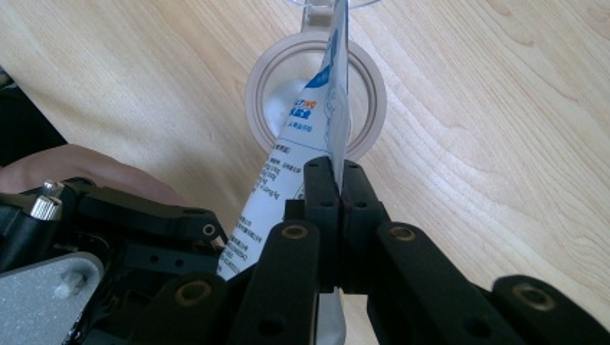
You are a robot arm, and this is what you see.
Would the spot at pixel [245, 190] be more than 50 centimetres from the camera in this shot?
No

whats closer to the camera the spot at pixel [53, 33] or the spot at pixel [22, 204]
The spot at pixel [22, 204]

Ranking the spot at pixel [25, 94] and the spot at pixel [169, 226] by distance from the camera, which comes out farther?
The spot at pixel [25, 94]

Find the distance between the spot at pixel [150, 86] and the camera. Round it.
~26 centimetres

What's the depth of the spot at pixel [409, 163] in this frame? Round it.
~27 centimetres

Using depth, how far is the spot at pixel [409, 163] from the spot at pixel [169, 226]? Round it.
~21 centimetres

